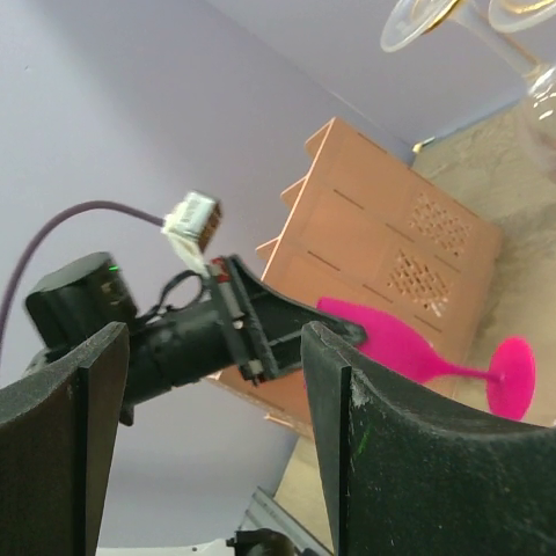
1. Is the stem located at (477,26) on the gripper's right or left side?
With the gripper as reference, the stem located at (477,26) sits to the right.
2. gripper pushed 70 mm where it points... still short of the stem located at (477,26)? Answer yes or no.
Yes.
